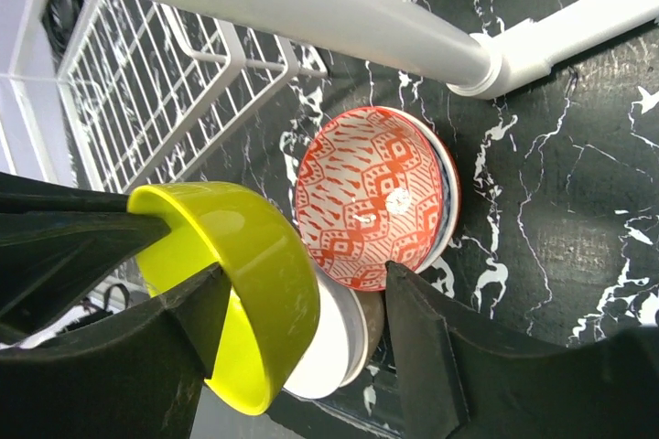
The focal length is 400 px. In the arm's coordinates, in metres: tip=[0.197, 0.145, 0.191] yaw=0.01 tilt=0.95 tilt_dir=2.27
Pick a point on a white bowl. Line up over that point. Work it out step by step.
White bowl: pixel (447, 226)
Spot straight below the gripper: (442, 223)
Gap right in the image ~ 0.003 m
Gap up in the image ~ -0.001 m
Image right, in the arm's axes = (cos(yaw), sin(yaw)) = (cos(0.01), sin(0.01)) = (1.000, 0.010)
Image up, in the arm's axes = (-sin(yaw), cos(yaw)) = (-0.010, 1.000)
Move = gap right * image right + gap up * image up = 0.003 * (1.000, 0.010) + (-0.001) * (-0.010, 1.000) = (0.003, -0.001) m
Goal = tip + move = (0.197, 0.145) + (0.003, -0.001) = (0.200, 0.144) m
Distance to move = sqrt(0.003**2 + (-0.001)**2) = 0.003 m
Already lined up (within 0.02 m)? 0.003 < 0.02, so yes
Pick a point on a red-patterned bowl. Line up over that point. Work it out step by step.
Red-patterned bowl: pixel (369, 206)
Spot straight below the gripper: (442, 223)
Gap right in the image ~ -0.072 m
Gap up in the image ~ 0.001 m
Image right, in the arm's axes = (cos(yaw), sin(yaw)) = (cos(0.01), sin(0.01)) = (1.000, 0.010)
Image up, in the arm's axes = (-sin(yaw), cos(yaw)) = (-0.010, 1.000)
Move = gap right * image right + gap up * image up = -0.072 * (1.000, 0.010) + 0.001 * (-0.010, 1.000) = (-0.072, 0.000) m
Goal = tip + move = (0.197, 0.145) + (-0.072, 0.000) = (0.125, 0.145) m
Distance to move = sqrt((-0.072)**2 + 0.000**2) = 0.072 m
Already lined up (within 0.02 m)? 0.072 >= 0.02, so no
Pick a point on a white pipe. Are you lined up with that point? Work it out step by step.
White pipe: pixel (539, 43)
Spot straight below the gripper: (442, 223)
Gap right in the image ~ 0.039 m
Gap up in the image ~ 0.102 m
Image right, in the arm's axes = (cos(yaw), sin(yaw)) = (cos(0.01), sin(0.01)) = (1.000, 0.010)
Image up, in the arm's axes = (-sin(yaw), cos(yaw)) = (-0.010, 1.000)
Move = gap right * image right + gap up * image up = 0.039 * (1.000, 0.010) + 0.102 * (-0.010, 1.000) = (0.038, 0.102) m
Goal = tip + move = (0.197, 0.145) + (0.038, 0.102) = (0.235, 0.247) m
Distance to move = sqrt(0.038**2 + 0.102**2) = 0.109 m
Lined up (within 0.02 m)? 0.109 >= 0.02, so no
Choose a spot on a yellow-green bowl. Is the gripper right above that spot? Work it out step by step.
Yellow-green bowl: pixel (232, 230)
Spot straight below the gripper: (442, 223)
Gap right in the image ~ -0.019 m
Gap up in the image ~ 0.016 m
Image right, in the arm's axes = (cos(yaw), sin(yaw)) = (cos(0.01), sin(0.01)) = (1.000, 0.010)
Image up, in the arm's axes = (-sin(yaw), cos(yaw)) = (-0.010, 1.000)
Move = gap right * image right + gap up * image up = -0.019 * (1.000, 0.010) + 0.016 * (-0.010, 1.000) = (-0.019, 0.016) m
Goal = tip + move = (0.197, 0.145) + (-0.019, 0.016) = (0.178, 0.161) m
Distance to move = sqrt((-0.019)**2 + 0.016**2) = 0.025 m
Lined up (within 0.02 m)? 0.025 >= 0.02, so no
